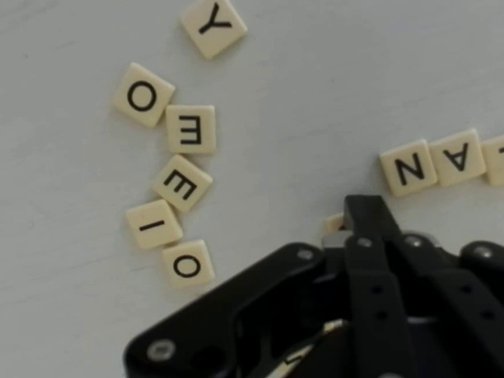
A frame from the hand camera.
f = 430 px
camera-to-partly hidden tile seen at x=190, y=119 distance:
6 inches
